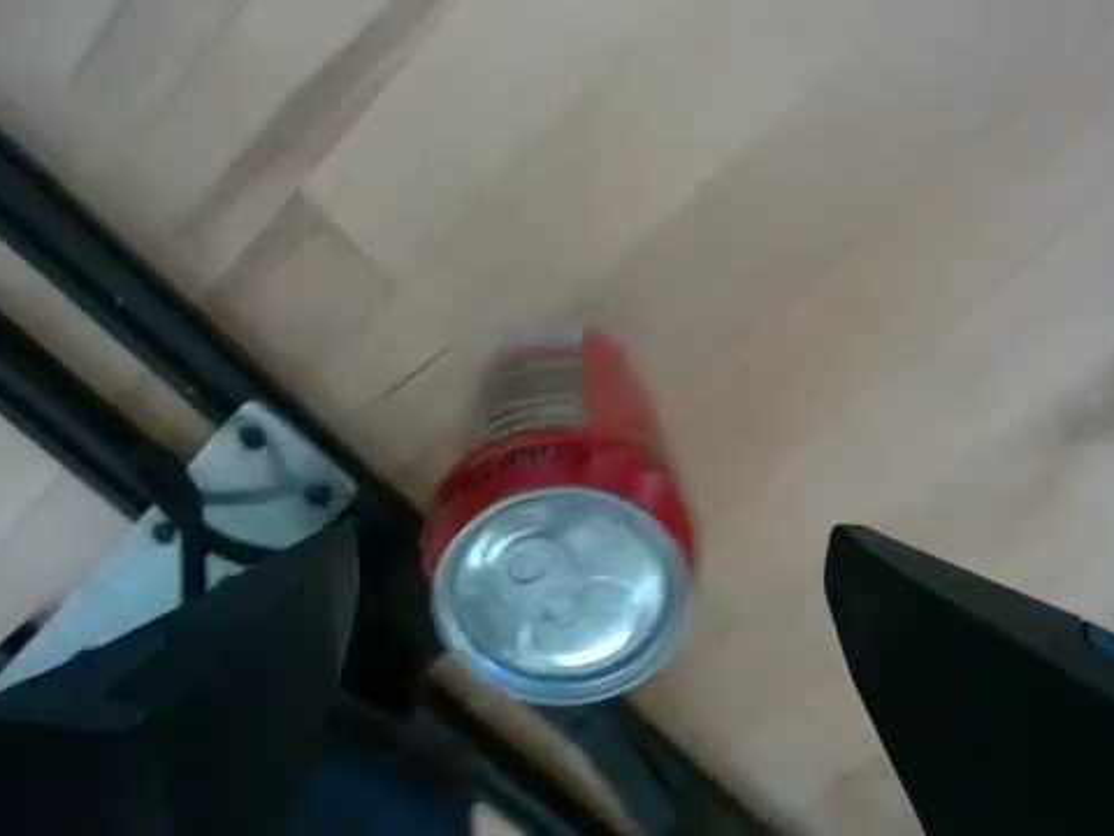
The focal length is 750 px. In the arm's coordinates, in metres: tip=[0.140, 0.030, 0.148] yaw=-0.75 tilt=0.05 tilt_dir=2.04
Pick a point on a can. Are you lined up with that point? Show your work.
Can: pixel (558, 542)
Where the gripper would land: (574, 412)
Error right in the image ≈ -0.004 m
Error up in the image ≈ -0.021 m
Image right, in the arm's axes = (cos(yaw), sin(yaw)) = (cos(-0.75), sin(-0.75)) = (0.732, -0.682)
Image up, in the arm's axes = (-sin(yaw), cos(yaw)) = (0.682, 0.732)
Move = error right × image right + error up × image up = -0.004 × (0.732, -0.682) + (-0.021) × (0.682, 0.732) = (-0.017, -0.013) m
Goal = tip + move = (0.140, 0.030) + (-0.017, -0.013) = (0.123, 0.017) m
Distance to move = √((-0.017)² + (-0.013)²) = 0.021 m
Lined up (within 0.02 m)? 0.021 ≥ 0.02, so no
